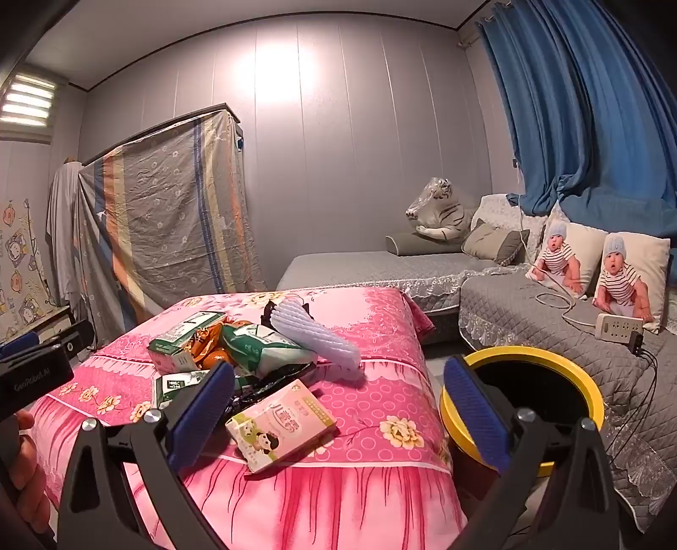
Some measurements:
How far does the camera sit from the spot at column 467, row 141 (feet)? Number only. 6.6
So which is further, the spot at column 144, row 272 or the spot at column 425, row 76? spot at column 425, row 76
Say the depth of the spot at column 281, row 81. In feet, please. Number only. 5.6
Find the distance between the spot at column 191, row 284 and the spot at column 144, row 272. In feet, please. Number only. 1.4
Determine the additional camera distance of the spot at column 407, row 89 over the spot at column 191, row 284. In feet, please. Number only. 0.8
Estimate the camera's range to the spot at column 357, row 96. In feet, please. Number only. 6.0
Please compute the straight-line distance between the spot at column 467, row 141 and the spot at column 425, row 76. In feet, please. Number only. 2.6
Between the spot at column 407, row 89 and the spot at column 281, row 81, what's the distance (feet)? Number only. 3.7
